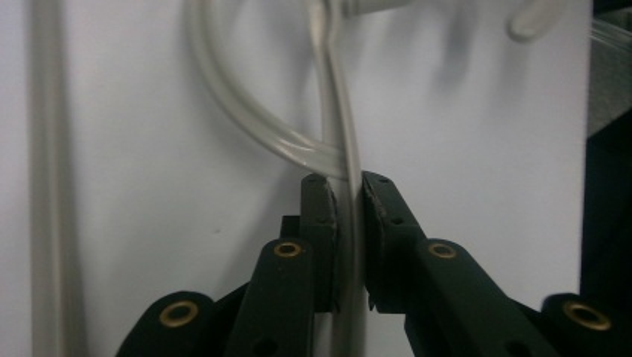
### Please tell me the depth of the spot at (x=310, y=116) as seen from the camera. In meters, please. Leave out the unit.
0.128

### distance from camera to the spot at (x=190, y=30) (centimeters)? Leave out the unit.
11.7

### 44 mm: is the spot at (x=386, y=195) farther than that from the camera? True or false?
true

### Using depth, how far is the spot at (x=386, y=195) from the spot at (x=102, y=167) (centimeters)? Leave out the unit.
10.1

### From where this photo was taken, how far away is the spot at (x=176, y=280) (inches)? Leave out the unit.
3.9

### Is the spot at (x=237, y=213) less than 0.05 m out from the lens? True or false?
false

